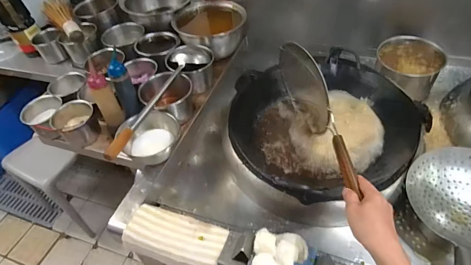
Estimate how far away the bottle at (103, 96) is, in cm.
87.8
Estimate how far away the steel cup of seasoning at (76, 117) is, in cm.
94.9
